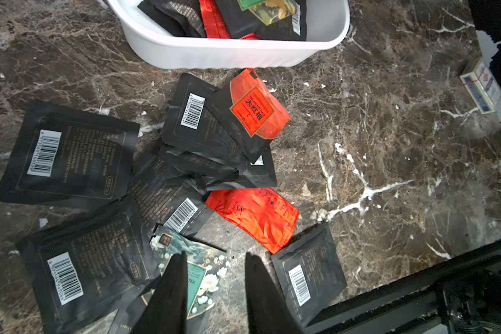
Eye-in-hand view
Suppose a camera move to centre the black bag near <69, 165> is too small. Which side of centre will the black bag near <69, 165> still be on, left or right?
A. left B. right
A. left

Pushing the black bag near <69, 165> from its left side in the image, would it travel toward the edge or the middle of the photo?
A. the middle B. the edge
A. the middle

